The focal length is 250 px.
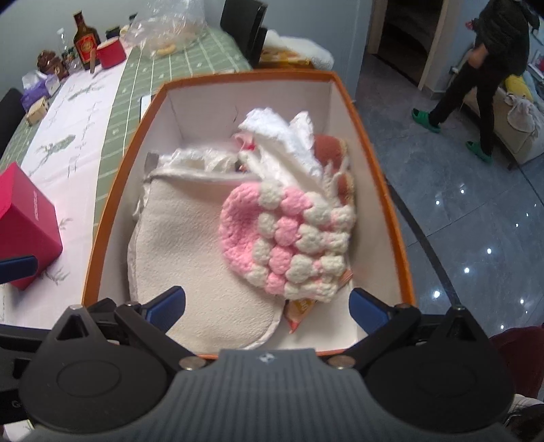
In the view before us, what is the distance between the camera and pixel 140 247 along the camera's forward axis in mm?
181

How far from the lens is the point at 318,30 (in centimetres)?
99.7

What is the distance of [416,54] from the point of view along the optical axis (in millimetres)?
2203

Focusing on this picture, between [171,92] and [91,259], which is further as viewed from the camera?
[171,92]

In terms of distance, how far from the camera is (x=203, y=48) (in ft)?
1.88

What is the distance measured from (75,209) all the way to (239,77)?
12.13 inches

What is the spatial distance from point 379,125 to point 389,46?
1896 mm

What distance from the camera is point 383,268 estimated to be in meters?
0.17

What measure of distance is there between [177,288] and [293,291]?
0.08 meters

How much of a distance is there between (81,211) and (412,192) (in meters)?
1.41

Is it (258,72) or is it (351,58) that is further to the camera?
(351,58)

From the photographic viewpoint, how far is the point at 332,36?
104.9 cm

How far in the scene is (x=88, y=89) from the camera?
0.53 metres

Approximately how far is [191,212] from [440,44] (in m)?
2.39

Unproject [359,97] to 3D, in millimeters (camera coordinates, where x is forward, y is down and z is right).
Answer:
(1650, -994, 682)

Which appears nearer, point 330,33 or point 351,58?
point 330,33

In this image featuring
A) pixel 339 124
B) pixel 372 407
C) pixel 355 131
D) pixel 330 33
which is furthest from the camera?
pixel 330 33

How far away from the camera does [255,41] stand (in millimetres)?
535

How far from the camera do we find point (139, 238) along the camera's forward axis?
0.596 ft

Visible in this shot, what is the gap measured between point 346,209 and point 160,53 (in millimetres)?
735

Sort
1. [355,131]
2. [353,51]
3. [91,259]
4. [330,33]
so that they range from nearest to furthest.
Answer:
[91,259], [355,131], [330,33], [353,51]

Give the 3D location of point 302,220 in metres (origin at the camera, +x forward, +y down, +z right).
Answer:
(0.163, -0.006, 0.022)

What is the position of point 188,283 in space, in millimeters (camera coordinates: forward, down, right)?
(188, 42, -62)
